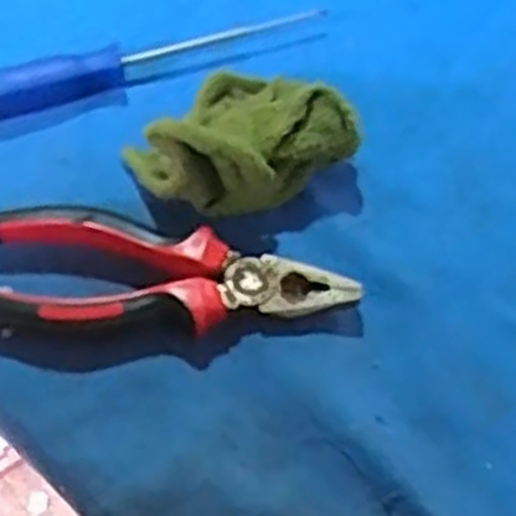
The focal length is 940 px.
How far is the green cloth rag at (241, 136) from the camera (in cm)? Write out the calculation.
Endpoints: (124, 149), (358, 149)
True span: about 10.2 cm
Span in pixels = 358 - 124 = 234 px
Depth = focal length * true span / span in pixels = 940 * 10.2 / 234 = 41.0 cm
